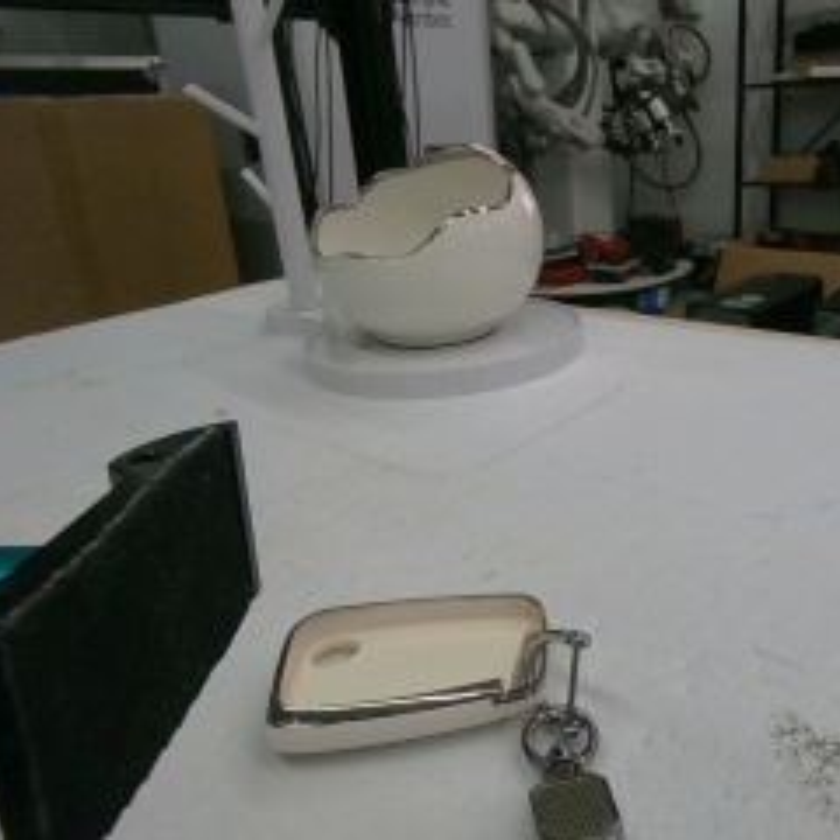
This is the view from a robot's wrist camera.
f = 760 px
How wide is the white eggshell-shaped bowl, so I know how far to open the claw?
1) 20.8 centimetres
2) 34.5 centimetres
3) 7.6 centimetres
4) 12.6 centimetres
4
